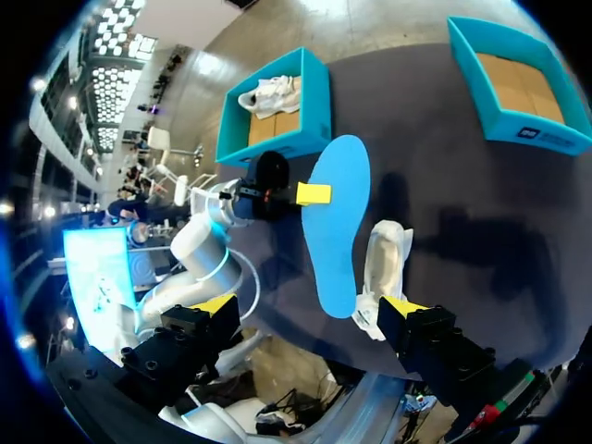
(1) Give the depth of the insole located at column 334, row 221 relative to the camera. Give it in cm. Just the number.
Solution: 23.1
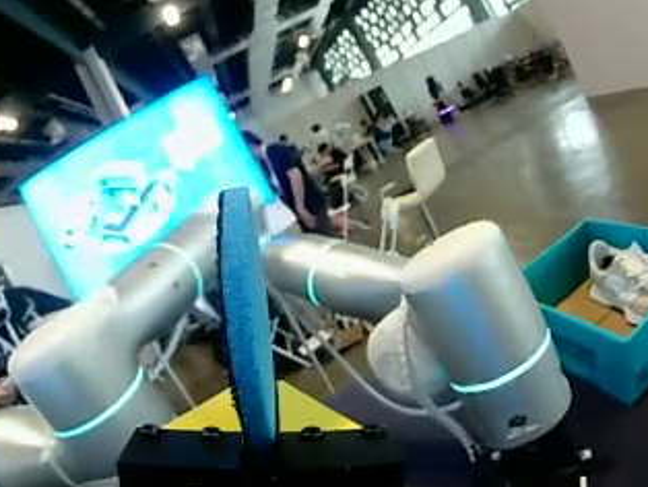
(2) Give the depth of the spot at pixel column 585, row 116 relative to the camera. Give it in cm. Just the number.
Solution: 467.6
